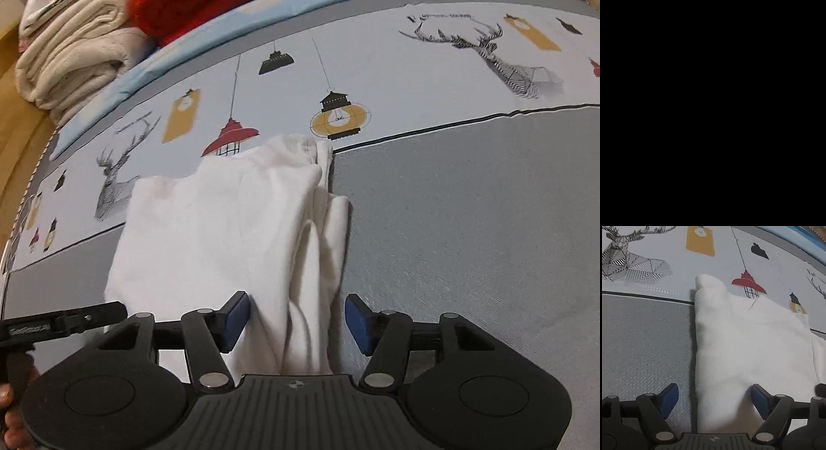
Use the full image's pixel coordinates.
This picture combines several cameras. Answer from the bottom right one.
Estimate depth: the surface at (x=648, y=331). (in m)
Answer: 0.193
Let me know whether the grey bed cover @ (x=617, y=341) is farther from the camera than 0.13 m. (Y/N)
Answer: Y
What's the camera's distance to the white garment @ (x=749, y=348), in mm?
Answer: 197
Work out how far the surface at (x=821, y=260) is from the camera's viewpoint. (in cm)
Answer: 65.0
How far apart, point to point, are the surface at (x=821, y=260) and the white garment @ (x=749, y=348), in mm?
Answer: 769
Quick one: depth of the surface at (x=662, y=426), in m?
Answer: 0.066
